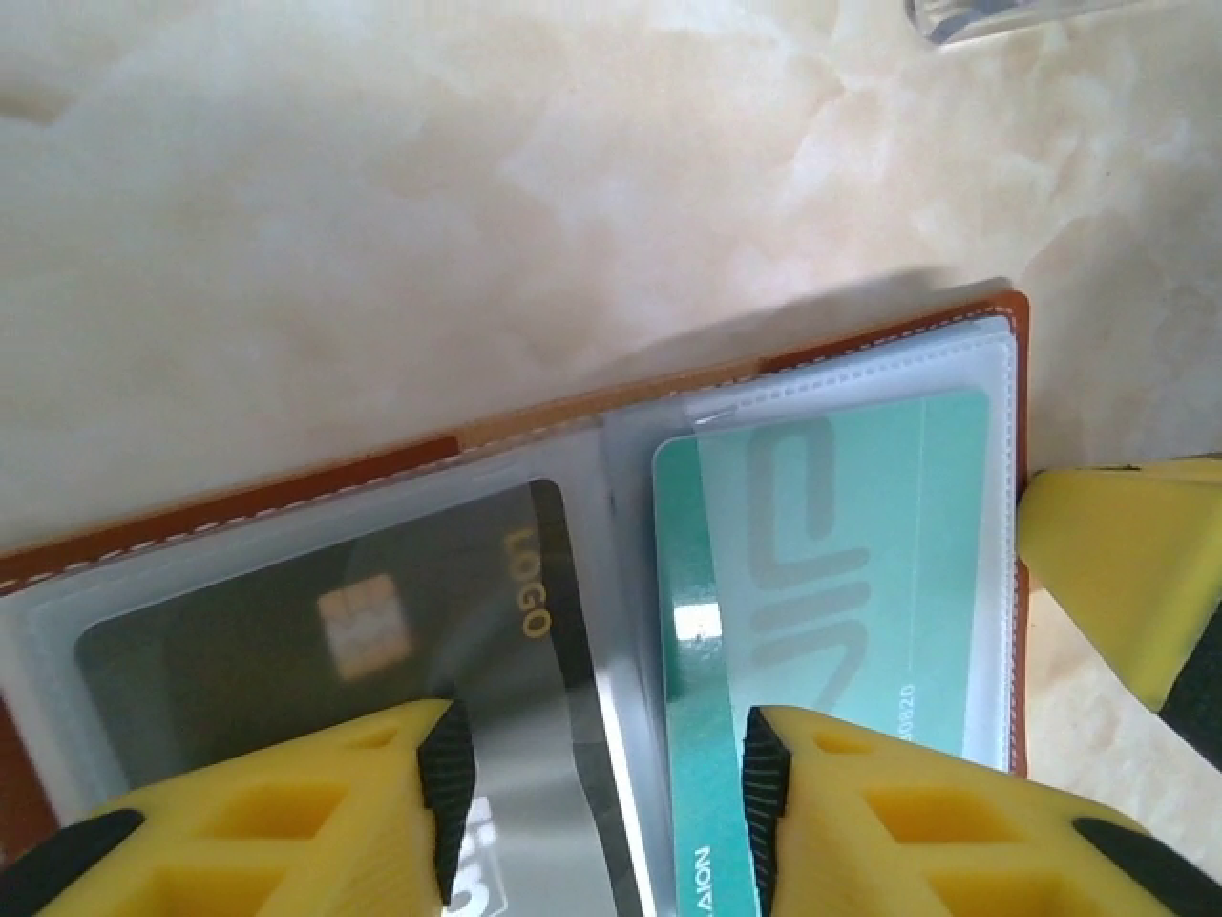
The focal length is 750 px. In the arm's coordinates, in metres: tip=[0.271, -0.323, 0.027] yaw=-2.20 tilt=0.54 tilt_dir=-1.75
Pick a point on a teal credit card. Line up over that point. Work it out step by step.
Teal credit card: pixel (821, 535)
Where the gripper would land: (574, 707)
Gap right in the image ≈ 0.038 m
Gap up in the image ≈ 0.020 m
Image right, in the arm's axes = (cos(yaw), sin(yaw)) = (cos(-2.20), sin(-2.20)) = (-0.589, -0.808)
Image up, in the arm's axes = (-sin(yaw), cos(yaw)) = (0.808, -0.589)
Move = gap right × image right + gap up × image up = 0.038 × (-0.589, -0.808) + 0.020 × (0.808, -0.589) = (-0.006, -0.042) m
Goal = tip + move = (0.271, -0.323) + (-0.006, -0.042) = (0.265, -0.365) m
Length of the move = √((-0.006)² + (-0.042)²) = 0.042 m
Lined up before the move (within 0.02 m)? 0.042 ≥ 0.02, so no
